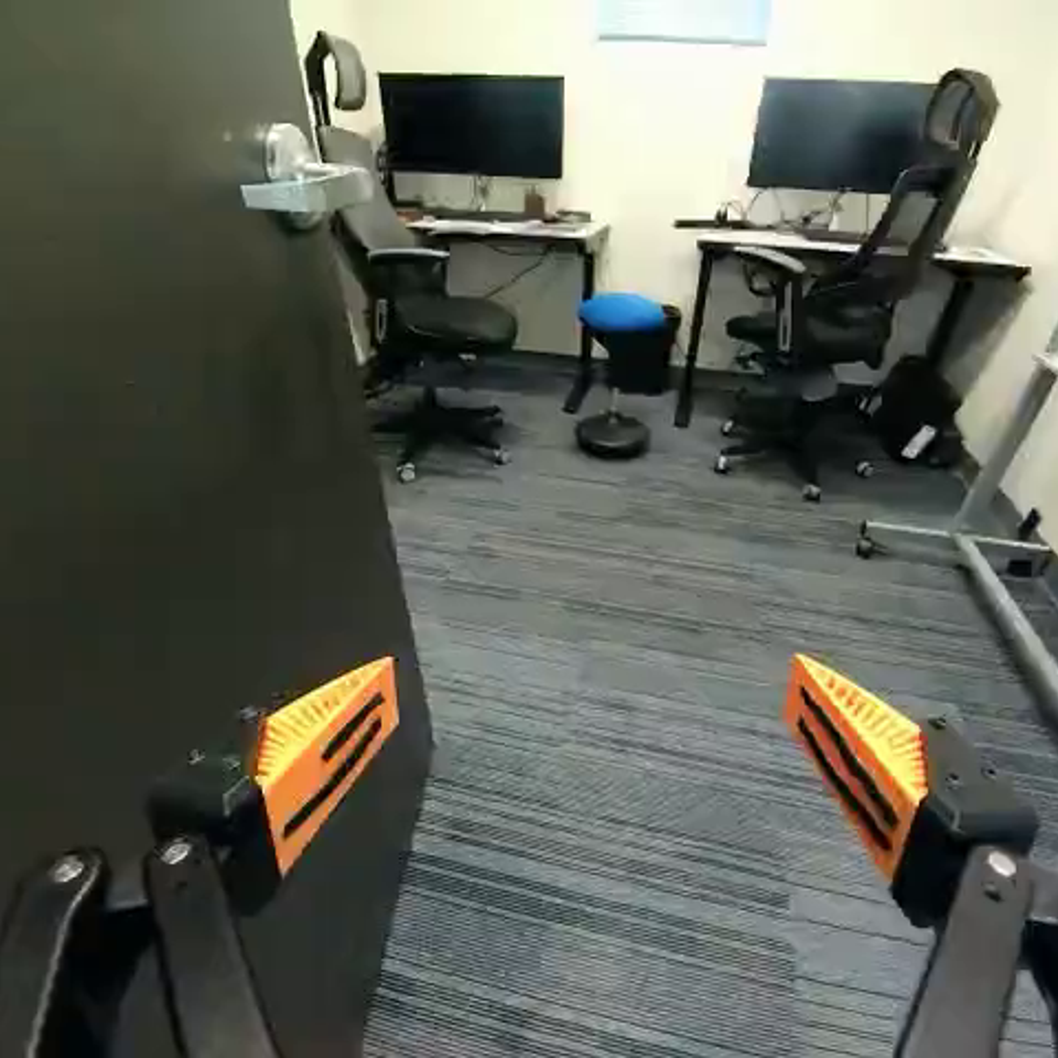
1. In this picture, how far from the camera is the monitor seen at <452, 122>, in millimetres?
Depth: 2266 mm.
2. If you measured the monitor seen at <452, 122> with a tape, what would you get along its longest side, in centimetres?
Somewhere around 78.8 cm.
